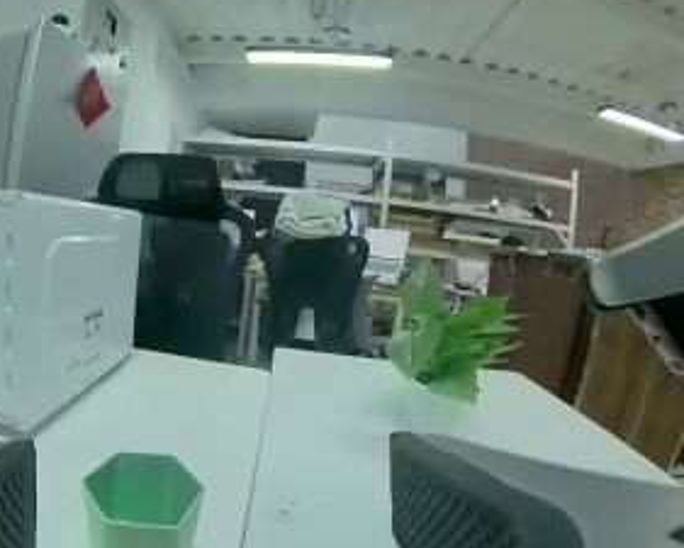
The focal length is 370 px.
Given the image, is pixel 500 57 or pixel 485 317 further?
pixel 500 57

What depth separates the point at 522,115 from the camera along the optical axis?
4144mm

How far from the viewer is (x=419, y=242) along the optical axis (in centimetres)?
343.9

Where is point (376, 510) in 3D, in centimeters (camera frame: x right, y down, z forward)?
(4.5, 23.2, 34.2)

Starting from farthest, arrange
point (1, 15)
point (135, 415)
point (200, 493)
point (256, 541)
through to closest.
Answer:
point (1, 15), point (135, 415), point (256, 541), point (200, 493)

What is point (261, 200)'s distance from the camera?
365.5 centimetres

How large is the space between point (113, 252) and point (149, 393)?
20.8cm

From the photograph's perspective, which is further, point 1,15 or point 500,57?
point 500,57

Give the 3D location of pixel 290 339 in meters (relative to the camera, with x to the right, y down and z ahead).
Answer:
(-0.239, 0.322, 1.776)

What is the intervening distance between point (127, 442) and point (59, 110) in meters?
0.903

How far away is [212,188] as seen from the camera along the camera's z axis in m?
0.907

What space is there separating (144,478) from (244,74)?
4.208 meters

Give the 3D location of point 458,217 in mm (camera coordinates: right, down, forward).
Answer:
(1122, -523, 3607)

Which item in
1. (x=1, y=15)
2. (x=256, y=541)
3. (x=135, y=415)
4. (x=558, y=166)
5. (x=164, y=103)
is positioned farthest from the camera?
(x=558, y=166)

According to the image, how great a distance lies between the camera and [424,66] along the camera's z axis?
3444 mm

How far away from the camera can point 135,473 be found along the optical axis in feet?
0.626

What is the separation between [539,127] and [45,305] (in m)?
5.057

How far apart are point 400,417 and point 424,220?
301.3 centimetres

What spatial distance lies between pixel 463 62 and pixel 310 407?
153.47 inches

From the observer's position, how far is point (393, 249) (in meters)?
2.799

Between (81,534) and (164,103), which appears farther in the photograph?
(164,103)

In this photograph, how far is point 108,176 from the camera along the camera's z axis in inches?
32.11

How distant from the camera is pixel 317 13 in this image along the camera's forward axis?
8.885 ft
